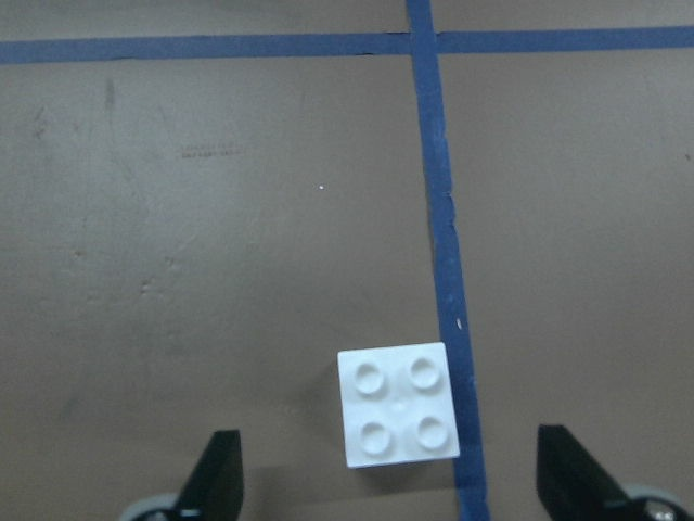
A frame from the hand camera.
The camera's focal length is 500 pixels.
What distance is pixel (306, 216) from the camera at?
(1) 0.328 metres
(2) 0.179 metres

2

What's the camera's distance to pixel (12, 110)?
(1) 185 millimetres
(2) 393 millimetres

1

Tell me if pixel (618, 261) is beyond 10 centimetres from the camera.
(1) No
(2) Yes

2

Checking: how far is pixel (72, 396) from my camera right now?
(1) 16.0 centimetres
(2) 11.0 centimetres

1

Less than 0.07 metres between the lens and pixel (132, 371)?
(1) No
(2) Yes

1

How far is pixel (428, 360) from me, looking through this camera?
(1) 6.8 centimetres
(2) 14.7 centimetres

2

